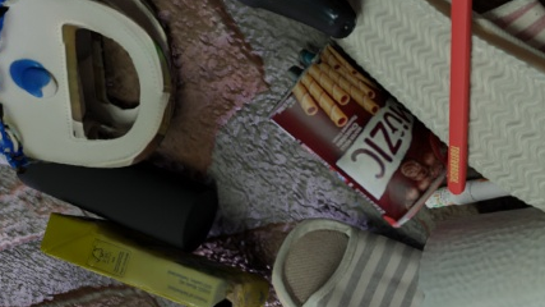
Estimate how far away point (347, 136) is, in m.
0.793
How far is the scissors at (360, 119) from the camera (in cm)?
87.9
